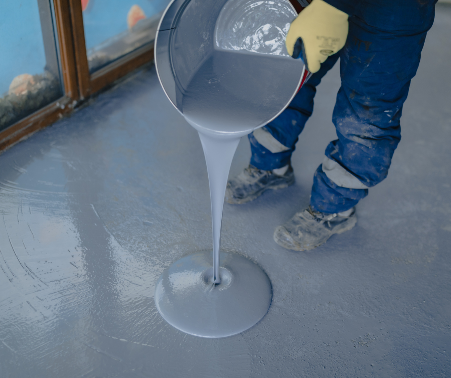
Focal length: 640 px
<question>quick check: the pouring paint stream or the spot at <144, 158> closer to cam?
(A) the pouring paint stream
(B) the spot at <144, 158></question>
<answer>A</answer>
<question>Estimate the distance between the camera and the boot sole @ <313, 246>.
(A) 1.1 metres
(B) 0.3 metres
(C) 2.0 metres
(D) 0.6 metres</question>
<answer>C</answer>
<question>How far away does the paint-splattered trousers sit from the point where this was shot?
(A) 1.0 metres
(B) 1.9 metres</question>
<answer>B</answer>
<question>The spot at <73, 41> vs the work boot @ <312, 228>: how much deeper into the scene is the first?
(A) 0.5 metres
(B) 0.4 metres</question>
<answer>B</answer>
<question>Camera distance of the spot at <285, 135>?
(A) 5.9 metres
(B) 3.5 metres
(C) 10.0 metres
(D) 2.1 metres</question>
<answer>D</answer>
<question>distance the spot at <285, 135> and the paint-splattered trousers @ <352, 113></question>
<answer>0.3 metres</answer>
